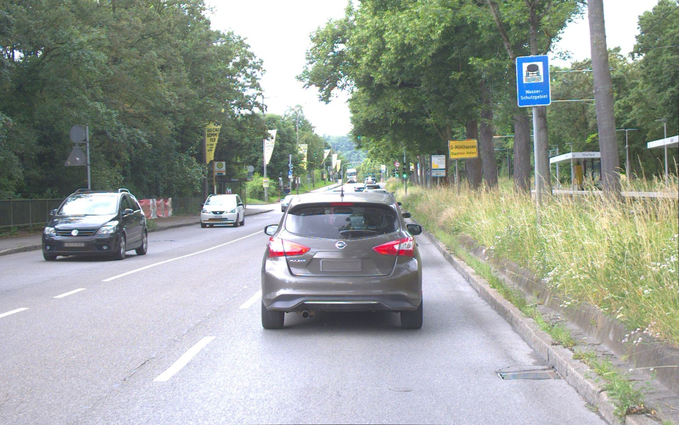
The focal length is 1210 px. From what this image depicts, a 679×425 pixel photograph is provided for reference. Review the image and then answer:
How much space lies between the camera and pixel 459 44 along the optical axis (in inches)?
1410

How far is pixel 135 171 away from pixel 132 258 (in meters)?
33.0

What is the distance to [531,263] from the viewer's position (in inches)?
685

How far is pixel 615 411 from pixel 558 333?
4107mm

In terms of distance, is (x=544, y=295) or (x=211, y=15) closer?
(x=544, y=295)

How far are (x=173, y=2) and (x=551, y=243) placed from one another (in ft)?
183

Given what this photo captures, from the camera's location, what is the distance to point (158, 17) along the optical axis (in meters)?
58.7

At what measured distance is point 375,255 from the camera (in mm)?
12511

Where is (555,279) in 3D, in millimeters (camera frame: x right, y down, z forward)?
(2650, 860, 14694)

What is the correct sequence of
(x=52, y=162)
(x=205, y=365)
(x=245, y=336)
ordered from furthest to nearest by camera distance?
(x=52, y=162), (x=245, y=336), (x=205, y=365)

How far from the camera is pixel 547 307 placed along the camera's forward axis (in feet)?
46.0

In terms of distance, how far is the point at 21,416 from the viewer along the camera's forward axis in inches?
323

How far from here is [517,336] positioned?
12.9 meters

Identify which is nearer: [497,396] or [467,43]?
[497,396]

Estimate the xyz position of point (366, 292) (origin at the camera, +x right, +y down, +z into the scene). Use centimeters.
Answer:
(30, 86, 1239)

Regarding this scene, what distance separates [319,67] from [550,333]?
40.9 metres

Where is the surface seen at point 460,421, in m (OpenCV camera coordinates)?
(0.84, 1.45, 8.30)

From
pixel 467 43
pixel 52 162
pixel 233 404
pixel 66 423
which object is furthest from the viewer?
pixel 52 162

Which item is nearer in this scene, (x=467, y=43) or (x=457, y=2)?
(x=457, y=2)

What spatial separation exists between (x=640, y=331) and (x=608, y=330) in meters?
1.15

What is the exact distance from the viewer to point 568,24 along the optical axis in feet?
96.3

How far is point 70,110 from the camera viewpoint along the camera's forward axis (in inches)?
1607

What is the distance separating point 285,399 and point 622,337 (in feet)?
9.96
